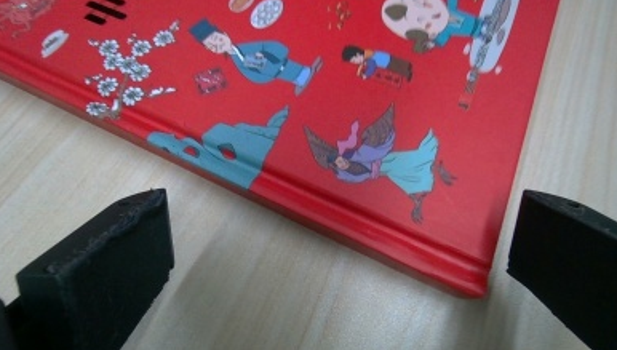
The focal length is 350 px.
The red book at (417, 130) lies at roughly 110 millimetres from the camera.
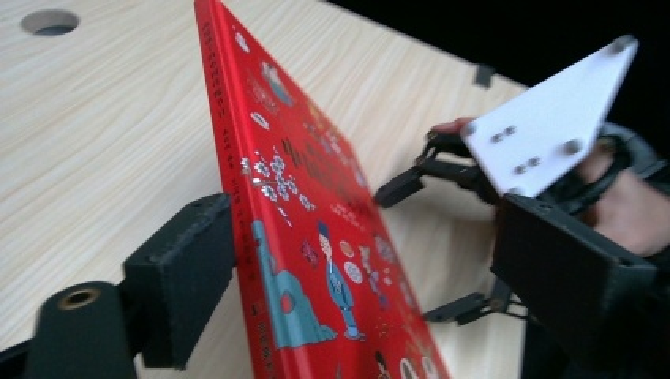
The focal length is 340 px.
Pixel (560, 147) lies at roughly 166 millimetres from the camera.
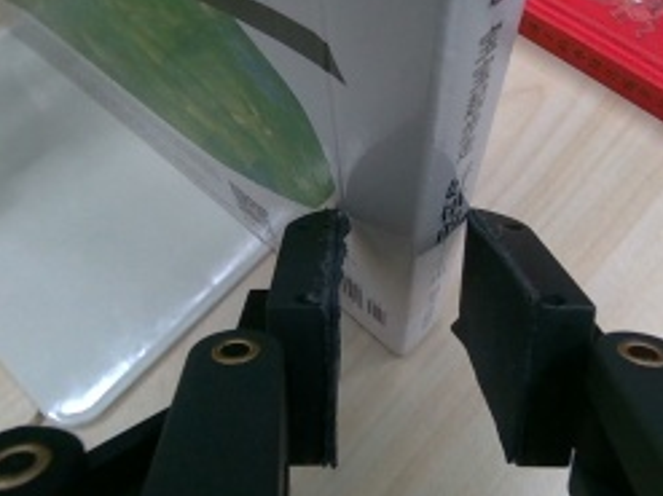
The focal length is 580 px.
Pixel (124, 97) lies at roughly 171 millimetres from the camera.
